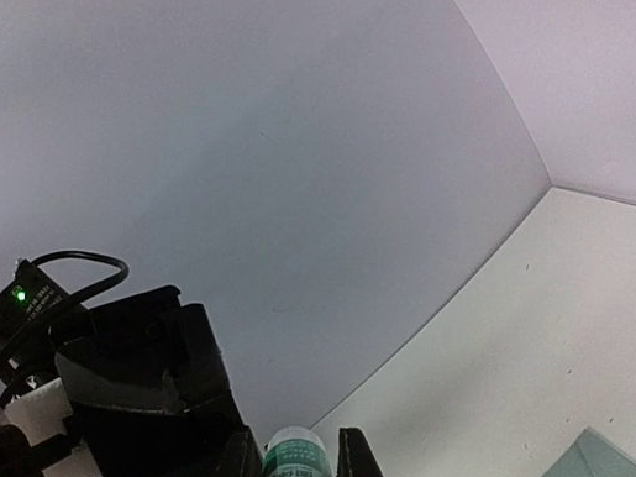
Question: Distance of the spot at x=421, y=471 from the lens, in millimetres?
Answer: 527 millimetres

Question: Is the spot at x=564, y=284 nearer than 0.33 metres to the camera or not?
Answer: no

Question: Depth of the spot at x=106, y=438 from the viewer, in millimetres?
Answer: 140 millimetres

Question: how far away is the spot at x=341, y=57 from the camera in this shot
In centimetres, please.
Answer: 59.5 centimetres

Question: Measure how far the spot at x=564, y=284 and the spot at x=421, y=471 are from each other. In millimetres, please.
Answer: 360 millimetres

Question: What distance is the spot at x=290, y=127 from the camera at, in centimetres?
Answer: 59.6 centimetres

